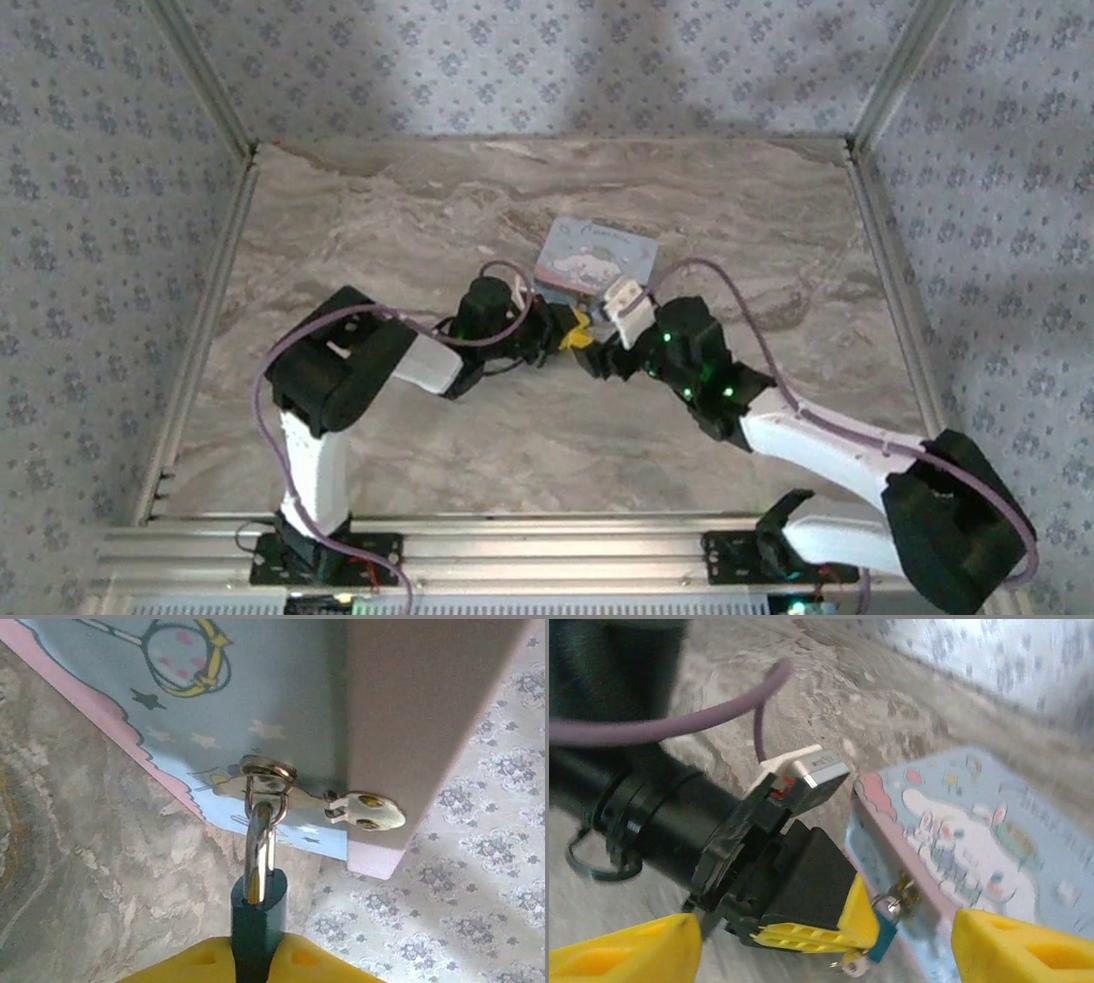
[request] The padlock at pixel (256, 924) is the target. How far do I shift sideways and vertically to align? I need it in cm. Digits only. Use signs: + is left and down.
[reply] [-0.1, -1.7]
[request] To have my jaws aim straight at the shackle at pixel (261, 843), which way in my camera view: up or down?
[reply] up
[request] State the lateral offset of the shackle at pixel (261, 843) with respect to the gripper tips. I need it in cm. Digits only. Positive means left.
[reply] -0.2
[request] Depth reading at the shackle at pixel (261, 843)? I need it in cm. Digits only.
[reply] 8.1
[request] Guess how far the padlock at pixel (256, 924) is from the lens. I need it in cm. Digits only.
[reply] 8.0
